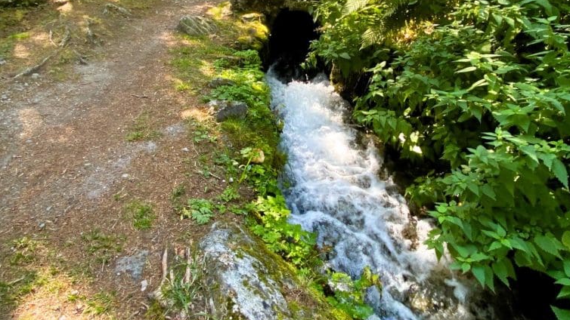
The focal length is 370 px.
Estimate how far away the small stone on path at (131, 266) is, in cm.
300.2
